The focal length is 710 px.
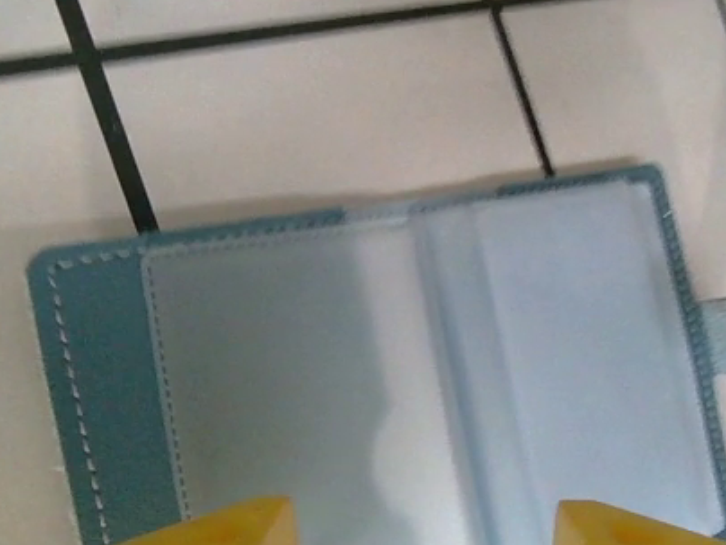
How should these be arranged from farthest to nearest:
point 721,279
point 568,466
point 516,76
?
point 721,279 > point 516,76 > point 568,466

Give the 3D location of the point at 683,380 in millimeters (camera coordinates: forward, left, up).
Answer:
(180, -84, -28)

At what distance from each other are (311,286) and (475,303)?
1.45 inches

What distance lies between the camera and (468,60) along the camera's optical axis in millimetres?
172

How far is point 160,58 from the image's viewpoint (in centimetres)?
13.8

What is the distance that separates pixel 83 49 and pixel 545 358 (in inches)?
4.45

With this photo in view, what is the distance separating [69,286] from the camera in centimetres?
11.8

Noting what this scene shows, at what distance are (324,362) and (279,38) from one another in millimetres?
68

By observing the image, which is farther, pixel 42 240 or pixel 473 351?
pixel 473 351

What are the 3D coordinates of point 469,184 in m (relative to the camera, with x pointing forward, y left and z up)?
(0.167, -0.025, 0.021)

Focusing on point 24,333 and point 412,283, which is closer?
point 24,333

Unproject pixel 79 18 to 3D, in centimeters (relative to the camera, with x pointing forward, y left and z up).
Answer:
(13.2, 5.1, 4.6)

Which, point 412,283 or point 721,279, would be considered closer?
point 412,283

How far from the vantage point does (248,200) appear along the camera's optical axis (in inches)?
5.57

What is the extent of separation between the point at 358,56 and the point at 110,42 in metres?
0.052

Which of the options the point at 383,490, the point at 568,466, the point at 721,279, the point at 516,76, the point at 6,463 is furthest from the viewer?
the point at 721,279

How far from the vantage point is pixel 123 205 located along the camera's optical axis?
131 millimetres

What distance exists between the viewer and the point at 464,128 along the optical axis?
16.9cm

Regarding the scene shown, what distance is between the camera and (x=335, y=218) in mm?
147

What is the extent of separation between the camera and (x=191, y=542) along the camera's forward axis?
7.9 cm

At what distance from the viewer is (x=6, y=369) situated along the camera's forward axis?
11.8cm

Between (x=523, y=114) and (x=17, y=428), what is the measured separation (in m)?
0.131

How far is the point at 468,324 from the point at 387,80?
2.28 inches
